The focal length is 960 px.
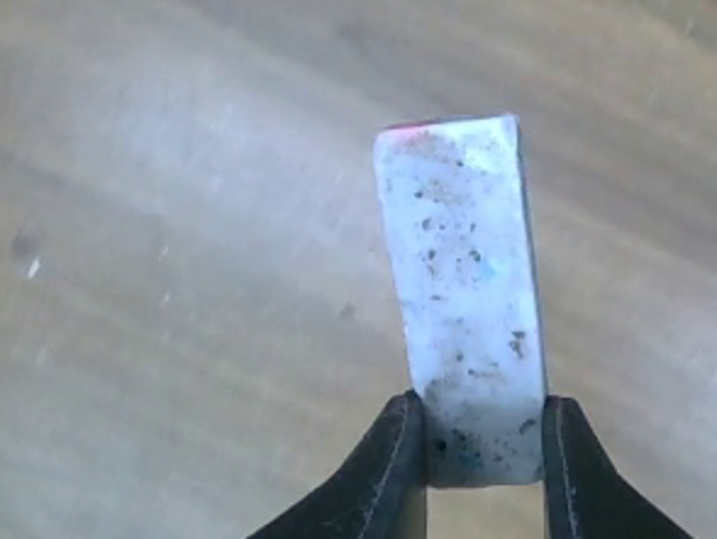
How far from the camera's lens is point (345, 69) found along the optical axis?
26.4 cm

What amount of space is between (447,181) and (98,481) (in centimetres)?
16.8

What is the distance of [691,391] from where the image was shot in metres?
0.24

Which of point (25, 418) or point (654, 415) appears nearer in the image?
point (654, 415)

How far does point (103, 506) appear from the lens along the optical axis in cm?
26.5

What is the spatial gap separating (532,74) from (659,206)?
0.05 m

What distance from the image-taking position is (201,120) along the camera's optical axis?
26.9 centimetres

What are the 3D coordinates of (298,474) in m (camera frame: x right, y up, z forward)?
(-0.015, -0.054, 0.257)

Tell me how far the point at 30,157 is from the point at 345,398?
10.7cm

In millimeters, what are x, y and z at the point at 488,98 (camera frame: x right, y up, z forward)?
(35, 46, 258)

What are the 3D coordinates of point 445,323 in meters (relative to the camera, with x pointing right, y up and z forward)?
(0.012, -0.008, 0.136)

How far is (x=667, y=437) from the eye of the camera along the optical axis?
243mm

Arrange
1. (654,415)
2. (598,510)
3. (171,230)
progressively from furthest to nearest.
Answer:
(171,230) → (654,415) → (598,510)

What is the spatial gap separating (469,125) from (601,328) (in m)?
0.13

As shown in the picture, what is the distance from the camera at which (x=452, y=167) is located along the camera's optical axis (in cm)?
13.4

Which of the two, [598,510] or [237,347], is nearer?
[598,510]

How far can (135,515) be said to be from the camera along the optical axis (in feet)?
0.86

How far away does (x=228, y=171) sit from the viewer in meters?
0.27

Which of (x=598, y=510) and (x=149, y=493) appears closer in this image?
(x=598, y=510)

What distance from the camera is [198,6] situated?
271 millimetres

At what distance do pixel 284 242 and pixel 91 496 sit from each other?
8.4cm

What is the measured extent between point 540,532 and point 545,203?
0.566 feet

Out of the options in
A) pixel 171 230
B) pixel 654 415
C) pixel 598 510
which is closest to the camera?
pixel 598 510
